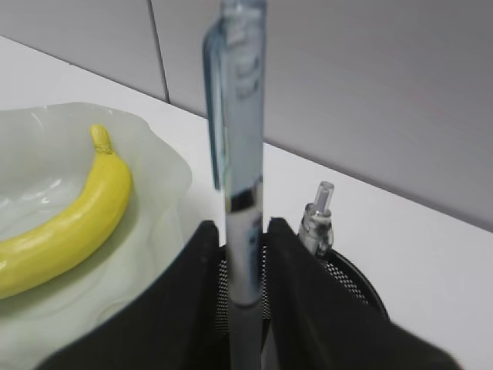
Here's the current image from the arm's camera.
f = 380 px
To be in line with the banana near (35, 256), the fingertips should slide 12 centimeters left.
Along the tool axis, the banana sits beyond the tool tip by 8 centimeters.
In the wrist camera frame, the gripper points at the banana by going down.
